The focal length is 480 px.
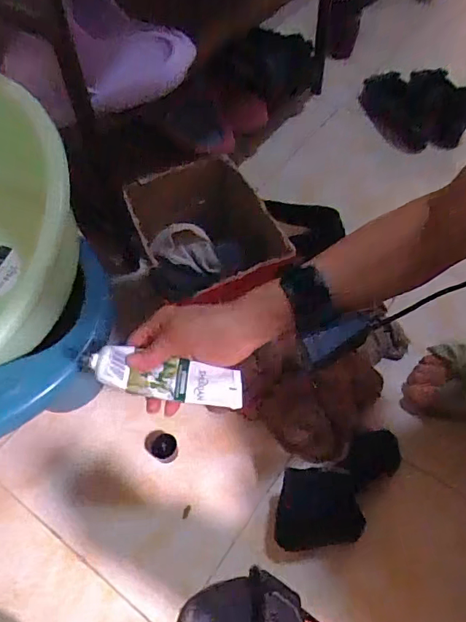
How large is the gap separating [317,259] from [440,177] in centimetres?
64.4

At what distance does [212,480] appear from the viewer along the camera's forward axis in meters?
0.558

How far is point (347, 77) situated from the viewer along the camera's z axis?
1.085 meters

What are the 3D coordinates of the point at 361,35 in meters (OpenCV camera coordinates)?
(0.296, -0.635, 1.114)

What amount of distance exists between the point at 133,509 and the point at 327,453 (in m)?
0.233

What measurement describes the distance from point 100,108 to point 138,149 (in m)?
0.103

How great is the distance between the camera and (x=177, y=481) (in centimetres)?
56.2

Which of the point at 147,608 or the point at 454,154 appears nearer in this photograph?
the point at 147,608

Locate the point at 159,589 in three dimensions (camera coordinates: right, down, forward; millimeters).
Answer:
(-76, 288, 496)

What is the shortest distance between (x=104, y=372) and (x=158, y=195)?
0.308 m

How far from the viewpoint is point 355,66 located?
1100 mm

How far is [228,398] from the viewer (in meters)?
0.436

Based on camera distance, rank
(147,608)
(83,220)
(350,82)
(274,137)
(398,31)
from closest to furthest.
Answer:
1. (147,608)
2. (83,220)
3. (274,137)
4. (350,82)
5. (398,31)

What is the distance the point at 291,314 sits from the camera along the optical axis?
431mm

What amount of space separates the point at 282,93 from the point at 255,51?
15.7 cm

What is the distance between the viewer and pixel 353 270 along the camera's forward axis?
1.457 feet

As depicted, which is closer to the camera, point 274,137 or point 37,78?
point 37,78

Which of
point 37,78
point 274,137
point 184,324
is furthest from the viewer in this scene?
point 274,137

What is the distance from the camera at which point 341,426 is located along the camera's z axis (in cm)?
57.6

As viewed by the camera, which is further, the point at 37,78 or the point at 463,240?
the point at 37,78

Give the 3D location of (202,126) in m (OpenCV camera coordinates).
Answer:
(-0.050, -0.301, 0.785)

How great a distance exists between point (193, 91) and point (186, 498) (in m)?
0.556

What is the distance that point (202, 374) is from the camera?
45.4 centimetres
